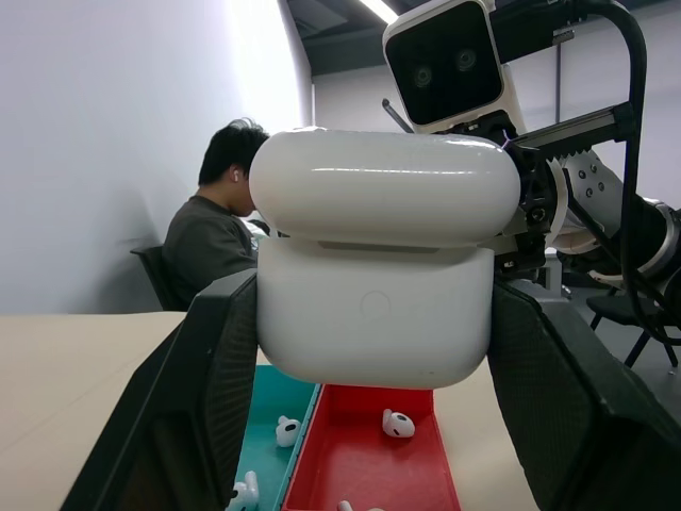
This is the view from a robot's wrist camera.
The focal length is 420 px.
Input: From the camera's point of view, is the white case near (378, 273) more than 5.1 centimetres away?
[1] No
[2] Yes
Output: [2]
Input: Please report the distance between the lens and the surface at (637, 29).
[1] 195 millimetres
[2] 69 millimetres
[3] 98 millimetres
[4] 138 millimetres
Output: [4]
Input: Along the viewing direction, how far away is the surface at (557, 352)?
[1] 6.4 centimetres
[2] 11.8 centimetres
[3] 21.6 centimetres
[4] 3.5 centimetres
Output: [1]
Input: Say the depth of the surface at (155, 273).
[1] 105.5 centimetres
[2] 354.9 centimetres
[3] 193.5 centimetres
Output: [1]
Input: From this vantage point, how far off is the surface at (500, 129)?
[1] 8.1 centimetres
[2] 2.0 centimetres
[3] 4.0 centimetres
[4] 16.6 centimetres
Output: [4]
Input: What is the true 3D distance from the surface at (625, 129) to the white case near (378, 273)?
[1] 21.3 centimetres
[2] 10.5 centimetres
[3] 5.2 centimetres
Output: [2]
